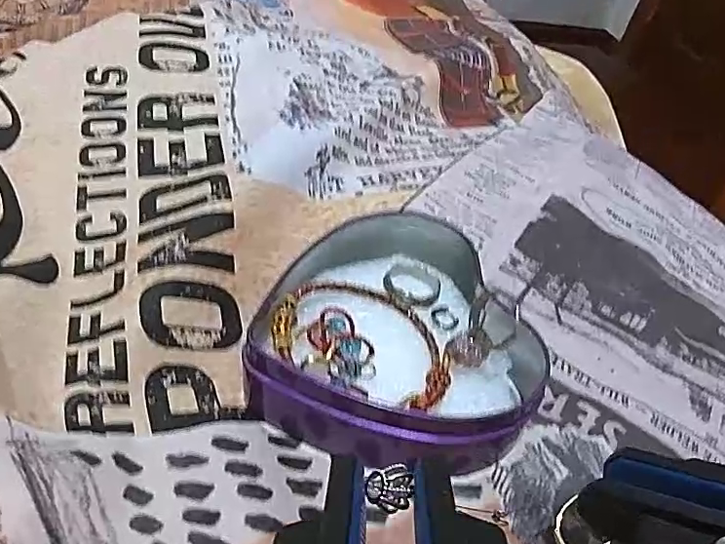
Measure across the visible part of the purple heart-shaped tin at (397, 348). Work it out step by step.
Real span ≈ 9.7 cm
Edges: (280, 275), (524, 428)
Span in the image = √((524 - 280)² + (428 - 275)²) = 288 px
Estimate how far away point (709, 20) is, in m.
1.60
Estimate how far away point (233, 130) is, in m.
0.28
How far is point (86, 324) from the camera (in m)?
0.20
